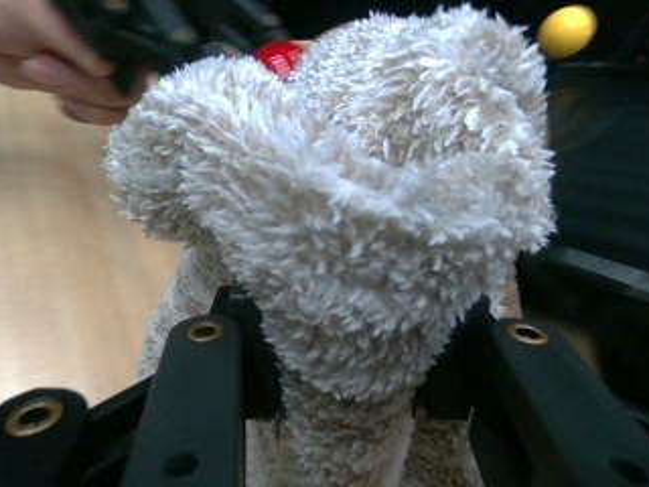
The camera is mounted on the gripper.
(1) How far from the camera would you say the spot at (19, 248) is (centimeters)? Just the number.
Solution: 24.5
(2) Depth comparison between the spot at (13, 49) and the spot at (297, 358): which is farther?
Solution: spot at (13, 49)
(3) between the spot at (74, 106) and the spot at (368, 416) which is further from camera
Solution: spot at (74, 106)
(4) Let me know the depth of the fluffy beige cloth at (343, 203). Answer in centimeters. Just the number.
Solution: 6.7
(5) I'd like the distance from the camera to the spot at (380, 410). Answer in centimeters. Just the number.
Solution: 8.0
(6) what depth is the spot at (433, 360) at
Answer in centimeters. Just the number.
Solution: 7.8
